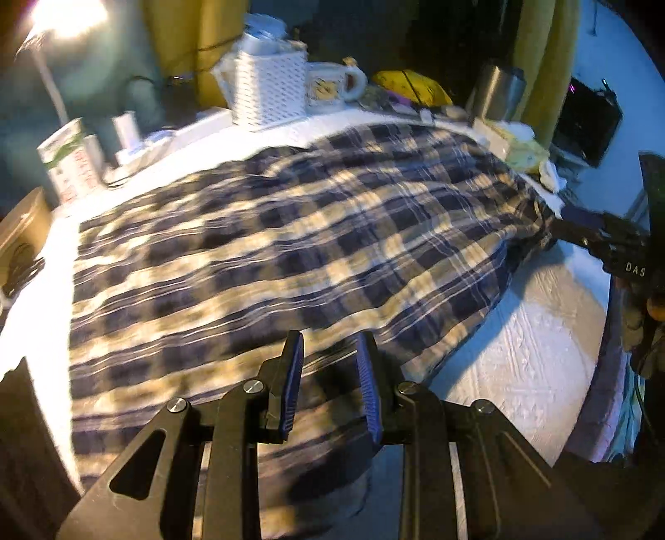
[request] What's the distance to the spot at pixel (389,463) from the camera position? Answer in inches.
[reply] 4.3 in
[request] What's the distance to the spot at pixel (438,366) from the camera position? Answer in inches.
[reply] 5.4 in
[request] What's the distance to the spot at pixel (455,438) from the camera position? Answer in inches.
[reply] 2.4 in
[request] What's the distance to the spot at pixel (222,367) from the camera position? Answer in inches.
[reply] 5.0 in
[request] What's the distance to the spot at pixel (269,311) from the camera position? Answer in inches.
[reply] 5.8 in
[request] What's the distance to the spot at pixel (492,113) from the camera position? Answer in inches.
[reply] 12.3 in
